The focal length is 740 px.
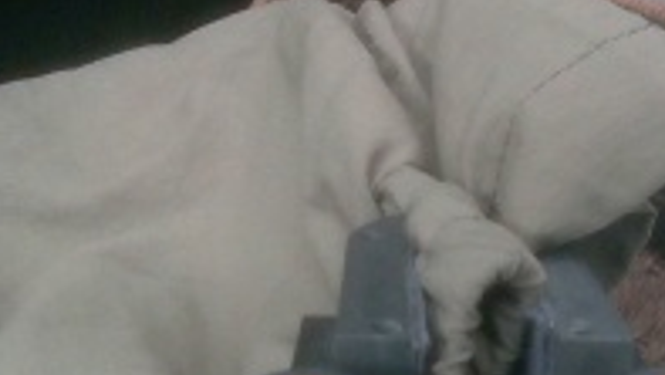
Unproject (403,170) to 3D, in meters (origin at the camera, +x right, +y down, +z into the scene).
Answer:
(0.012, -0.003, 0.122)

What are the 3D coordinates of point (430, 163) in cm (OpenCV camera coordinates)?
(1.7, -0.4, 12.8)

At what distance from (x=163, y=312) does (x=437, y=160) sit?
0.07 metres

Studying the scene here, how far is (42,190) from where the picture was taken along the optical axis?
18.7cm

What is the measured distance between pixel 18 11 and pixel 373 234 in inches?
37.81

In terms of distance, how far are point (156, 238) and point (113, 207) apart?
0.052 ft

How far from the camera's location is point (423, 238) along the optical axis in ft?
0.30

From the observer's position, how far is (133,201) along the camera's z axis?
0.18 meters

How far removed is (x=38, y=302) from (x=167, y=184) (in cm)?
3.8

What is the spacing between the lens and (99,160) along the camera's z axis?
0.19 metres

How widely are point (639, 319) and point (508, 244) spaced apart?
0.23m

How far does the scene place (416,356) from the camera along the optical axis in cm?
7.6

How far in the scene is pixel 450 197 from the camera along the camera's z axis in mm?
104

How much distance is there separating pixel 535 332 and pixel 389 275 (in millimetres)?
18

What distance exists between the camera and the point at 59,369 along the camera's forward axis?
14.8 centimetres

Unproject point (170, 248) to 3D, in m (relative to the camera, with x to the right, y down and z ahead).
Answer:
(-0.036, 0.014, 0.168)

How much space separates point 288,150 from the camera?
168mm

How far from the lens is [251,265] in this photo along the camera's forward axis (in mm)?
157
